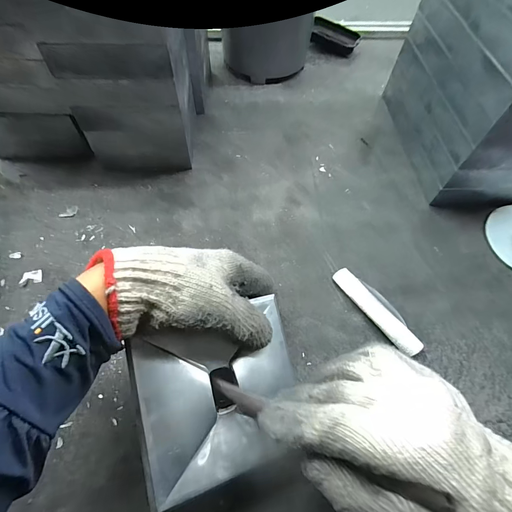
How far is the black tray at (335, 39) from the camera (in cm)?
63.5
